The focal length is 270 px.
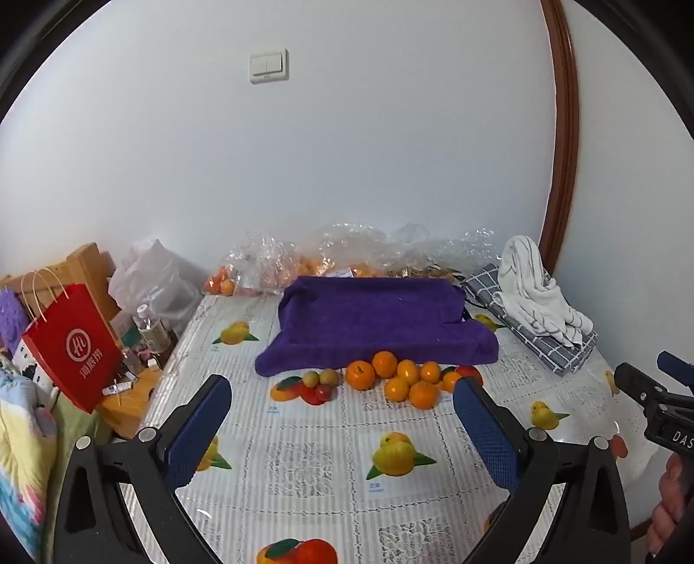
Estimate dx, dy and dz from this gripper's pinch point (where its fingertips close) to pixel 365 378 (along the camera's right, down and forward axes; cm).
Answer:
(3.1, 7.2, 22.4)

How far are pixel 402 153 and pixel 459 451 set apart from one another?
23.34 inches

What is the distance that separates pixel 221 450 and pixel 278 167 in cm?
56.8

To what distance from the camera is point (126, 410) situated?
45.7 centimetres

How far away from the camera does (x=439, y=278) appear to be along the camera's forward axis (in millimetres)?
564

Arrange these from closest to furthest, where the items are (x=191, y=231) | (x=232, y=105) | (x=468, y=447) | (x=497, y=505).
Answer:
(x=497, y=505), (x=468, y=447), (x=232, y=105), (x=191, y=231)

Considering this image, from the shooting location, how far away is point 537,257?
0.451 m

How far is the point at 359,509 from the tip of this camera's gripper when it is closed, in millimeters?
212

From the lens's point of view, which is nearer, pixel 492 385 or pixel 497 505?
pixel 497 505

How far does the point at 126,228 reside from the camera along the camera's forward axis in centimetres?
58.5

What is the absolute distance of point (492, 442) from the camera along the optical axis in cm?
7.3

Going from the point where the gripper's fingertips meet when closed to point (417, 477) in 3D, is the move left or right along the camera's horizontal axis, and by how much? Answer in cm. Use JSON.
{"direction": "right", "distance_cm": 8.7}

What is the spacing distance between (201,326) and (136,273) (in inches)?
8.71

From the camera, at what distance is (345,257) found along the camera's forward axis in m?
0.594

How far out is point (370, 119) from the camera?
49.3 centimetres

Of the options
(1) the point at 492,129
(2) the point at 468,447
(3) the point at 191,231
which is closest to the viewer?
(2) the point at 468,447

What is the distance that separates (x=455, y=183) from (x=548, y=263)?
417 mm

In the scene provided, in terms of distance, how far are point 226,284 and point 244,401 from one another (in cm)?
30.2

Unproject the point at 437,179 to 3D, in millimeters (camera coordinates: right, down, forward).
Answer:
(231, -295, 572)

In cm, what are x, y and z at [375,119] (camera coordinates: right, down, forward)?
(7.3, -40.6, 49.2)

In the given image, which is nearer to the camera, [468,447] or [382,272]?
[468,447]

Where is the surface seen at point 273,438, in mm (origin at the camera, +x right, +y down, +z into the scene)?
(-88, 175, 297)

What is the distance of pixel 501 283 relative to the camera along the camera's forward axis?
1.766ft

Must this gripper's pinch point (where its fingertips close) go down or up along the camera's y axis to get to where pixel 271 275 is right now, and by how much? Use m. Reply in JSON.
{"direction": "up", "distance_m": 0.090}

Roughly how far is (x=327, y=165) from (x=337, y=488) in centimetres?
60.3

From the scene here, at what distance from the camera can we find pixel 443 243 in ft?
1.838

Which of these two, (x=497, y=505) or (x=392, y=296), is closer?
(x=497, y=505)
